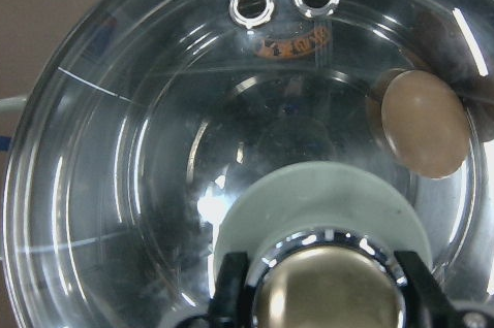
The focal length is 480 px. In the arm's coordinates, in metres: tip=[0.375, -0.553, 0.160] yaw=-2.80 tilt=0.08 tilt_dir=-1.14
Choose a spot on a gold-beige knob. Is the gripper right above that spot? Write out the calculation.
Gold-beige knob: pixel (329, 300)
Going straight down, the gripper lands at: (320, 281)
Gap right in the picture ≈ 0.001 m
Gap up in the picture ≈ 0.006 m (as if seen from straight overhead; perspective puts the point's pixel below the landing spot)
Picture right, in the arm's axes = (cos(yaw), sin(yaw)) = (cos(-2.80), sin(-2.80)) = (-0.942, -0.335)
Picture up, in the arm's axes = (-sin(yaw), cos(yaw)) = (0.335, -0.942)
Move = gap right * picture right + gap up * picture up = 0.001 * (-0.942, -0.335) + 0.006 * (0.335, -0.942) = (0.001, -0.006) m
Goal = tip + move = (0.375, -0.553) + (0.001, -0.006) = (0.376, -0.559) m
Distance to move = sqrt(0.001^2 + (-0.006)^2) = 0.006 m
Lined up (within 0.02 m)? 0.006 < 0.02, so yes
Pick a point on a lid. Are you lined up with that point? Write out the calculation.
Lid: pixel (366, 43)
Going straight down, the gripper lands at: (320, 281)
Gap right in the picture ≈ 0.032 m
Gap up in the picture ≈ 0.090 m
Picture right, in the arm's axes = (cos(yaw), sin(yaw)) = (cos(-2.80), sin(-2.80)) = (-0.942, -0.335)
Picture up, in the arm's axes = (-sin(yaw), cos(yaw)) = (0.335, -0.942)
Move = gap right * picture right + gap up * picture up = 0.032 * (-0.942, -0.335) + 0.090 * (0.335, -0.942) = (0.000, -0.096) m
Goal = tip + move = (0.375, -0.553) + (0.000, -0.096) = (0.375, -0.649) m
Distance to move = sqrt(0.000^2 + (-0.096)^2) = 0.096 m
Lined up (within 0.02 m)? 0.096 >= 0.02, so no
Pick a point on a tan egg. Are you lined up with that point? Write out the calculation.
Tan egg: pixel (423, 116)
Going straight down, the gripper lands at: (320, 281)
Gap right in the picture ≈ 0.058 m
Gap up in the picture ≈ 0.052 m
Picture right, in the arm's axes = (cos(yaw), sin(yaw)) = (cos(-2.80), sin(-2.80)) = (-0.942, -0.335)
Picture up, in the arm's axes = (-sin(yaw), cos(yaw)) = (0.335, -0.942)
Move = gap right * picture right + gap up * picture up = 0.058 * (-0.942, -0.335) + 0.052 * (0.335, -0.942) = (-0.037, -0.068) m
Goal = tip + move = (0.375, -0.553) + (-0.037, -0.068) = (0.338, -0.621) m
Distance to move = sqrt((-0.037)^2 + (-0.068)^2) = 0.077 m
Lined up (within 0.02 m)? 0.077 >= 0.02, so no
